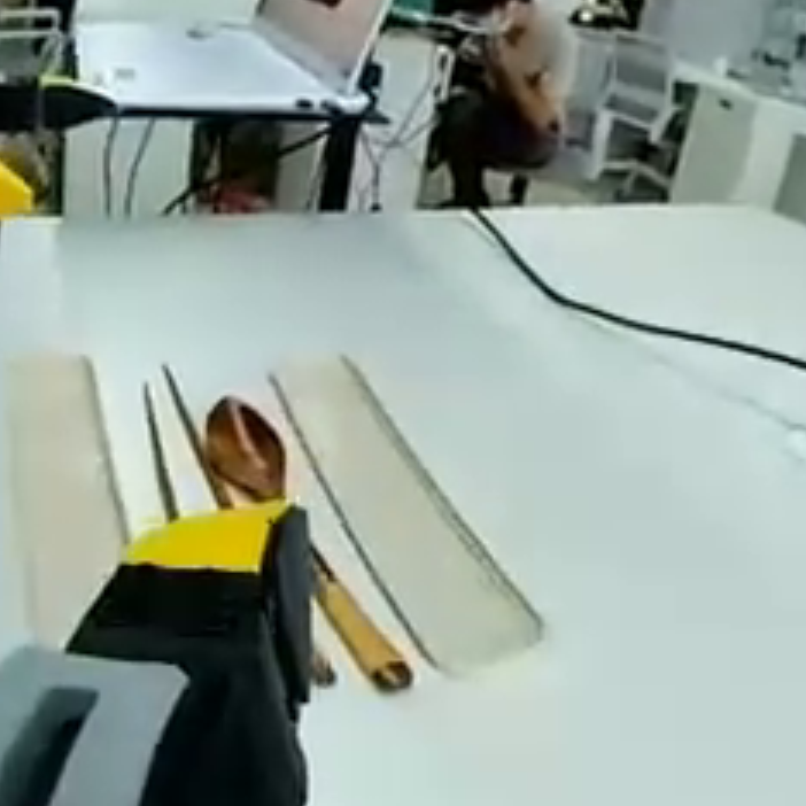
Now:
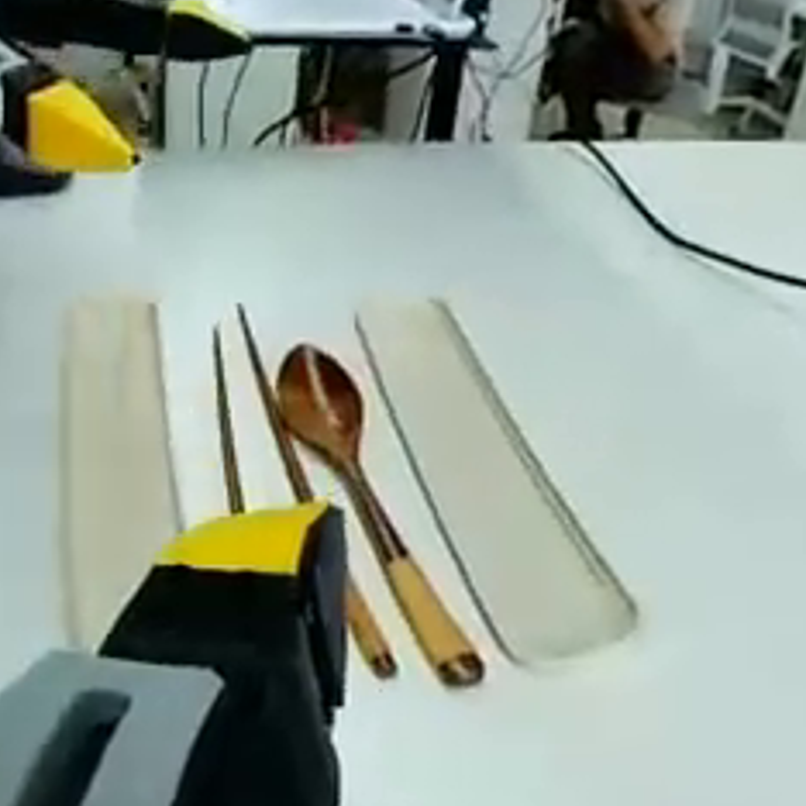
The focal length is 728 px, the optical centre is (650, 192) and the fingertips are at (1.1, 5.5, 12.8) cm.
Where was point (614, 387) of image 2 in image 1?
[510, 432]
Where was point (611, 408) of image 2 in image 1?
[508, 450]
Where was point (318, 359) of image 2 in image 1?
[242, 410]
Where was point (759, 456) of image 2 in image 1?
[646, 490]
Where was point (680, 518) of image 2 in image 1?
[577, 545]
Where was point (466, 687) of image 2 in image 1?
[397, 692]
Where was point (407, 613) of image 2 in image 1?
[338, 628]
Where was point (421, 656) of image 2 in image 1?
[355, 665]
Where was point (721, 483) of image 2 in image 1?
[613, 514]
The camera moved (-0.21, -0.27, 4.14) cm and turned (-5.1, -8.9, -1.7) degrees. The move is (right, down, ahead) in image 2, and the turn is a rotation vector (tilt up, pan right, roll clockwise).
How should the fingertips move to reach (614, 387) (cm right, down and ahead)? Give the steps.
Match in image 1: (510, 432)
Lens distortion: too large to triangulate
Estimated depth: about 38.5 cm
Right of the camera: about -1.9 cm
Down from the camera: about 10.6 cm
From the fingertips = (right, down, depth) - fingertips = (-1.9, 10.6, 38.5) - (1.1, 5.5, 12.8) = (-3.0, 5.1, 25.7) cm
Between the fingers? no
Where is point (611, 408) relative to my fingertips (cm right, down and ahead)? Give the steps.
Match in image 1: (508, 450)
Lens distortion: too large to triangulate
Estimated depth: about 36.8 cm
Right of the camera: about -2.1 cm
Down from the camera: about 11.3 cm
From the fingertips = (right, down, depth) - fingertips = (-2.1, 11.3, 36.8) - (1.1, 5.5, 12.8) = (-3.2, 5.8, 24.0) cm
Between the fingers? no
